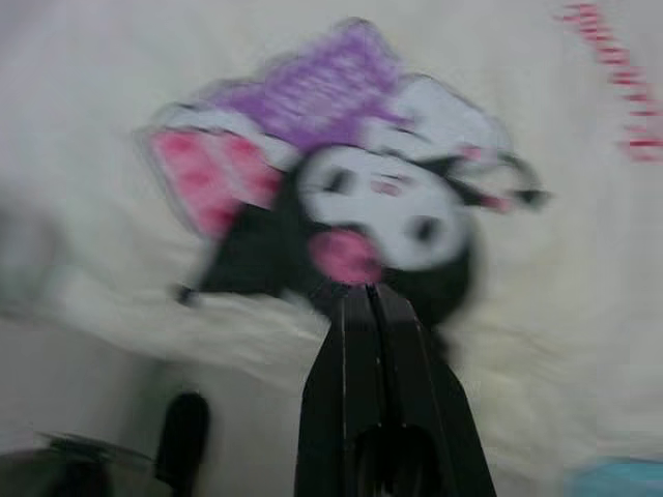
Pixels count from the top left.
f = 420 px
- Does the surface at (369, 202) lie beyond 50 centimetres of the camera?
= no
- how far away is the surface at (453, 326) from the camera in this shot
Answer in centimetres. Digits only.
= 27.1
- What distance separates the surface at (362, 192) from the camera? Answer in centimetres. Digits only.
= 28.6
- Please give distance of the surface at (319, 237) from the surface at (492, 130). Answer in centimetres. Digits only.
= 14.3
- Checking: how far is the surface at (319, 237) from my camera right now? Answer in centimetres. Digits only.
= 28.1
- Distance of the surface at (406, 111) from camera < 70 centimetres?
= yes
